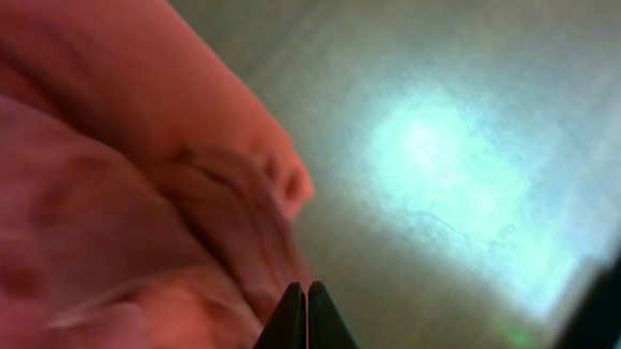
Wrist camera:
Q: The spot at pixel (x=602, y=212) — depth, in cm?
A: It's roughly 28.6 cm from the lens.
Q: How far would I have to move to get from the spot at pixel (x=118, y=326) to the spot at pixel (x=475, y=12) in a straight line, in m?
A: Close to 0.265 m.
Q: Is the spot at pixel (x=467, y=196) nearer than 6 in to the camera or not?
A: no
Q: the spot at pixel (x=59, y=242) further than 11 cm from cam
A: yes
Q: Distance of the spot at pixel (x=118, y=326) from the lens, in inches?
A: It's about 5.7 in away.
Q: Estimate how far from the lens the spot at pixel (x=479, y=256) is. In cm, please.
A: Looks like 24.2 cm.
